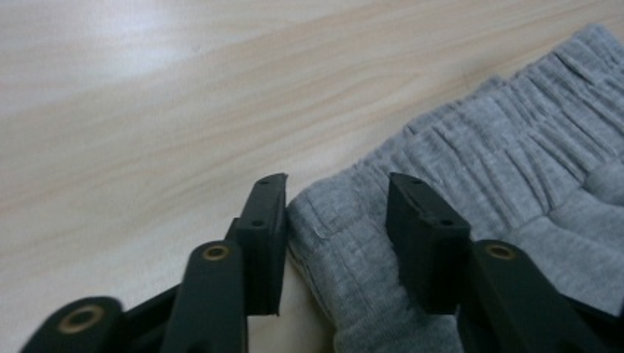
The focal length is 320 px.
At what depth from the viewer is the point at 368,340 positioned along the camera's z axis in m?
0.086

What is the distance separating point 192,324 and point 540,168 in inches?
5.30

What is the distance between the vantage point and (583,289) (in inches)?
4.09

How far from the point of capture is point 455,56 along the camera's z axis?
0.549 feet

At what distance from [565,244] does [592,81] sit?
7.9 centimetres

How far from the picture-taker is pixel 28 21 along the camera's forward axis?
0.149m

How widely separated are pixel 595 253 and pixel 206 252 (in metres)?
0.128

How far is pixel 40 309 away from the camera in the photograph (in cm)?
10.4

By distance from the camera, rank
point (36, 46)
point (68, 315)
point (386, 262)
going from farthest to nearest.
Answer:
point (36, 46) → point (386, 262) → point (68, 315)

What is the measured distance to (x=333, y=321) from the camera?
0.319 feet

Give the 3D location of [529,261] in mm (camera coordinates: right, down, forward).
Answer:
(44, 17, 65)

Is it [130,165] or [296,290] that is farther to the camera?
[130,165]

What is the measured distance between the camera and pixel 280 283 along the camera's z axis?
8.4cm

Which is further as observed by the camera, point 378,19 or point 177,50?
point 378,19

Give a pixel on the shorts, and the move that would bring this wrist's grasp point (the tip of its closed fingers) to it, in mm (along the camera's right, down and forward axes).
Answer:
(515,146), offset (74, -20, 16)

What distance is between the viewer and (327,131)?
141 millimetres

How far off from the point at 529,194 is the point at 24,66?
0.708 feet

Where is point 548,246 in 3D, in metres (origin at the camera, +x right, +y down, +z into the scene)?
(0.083, 0.024, 0.112)
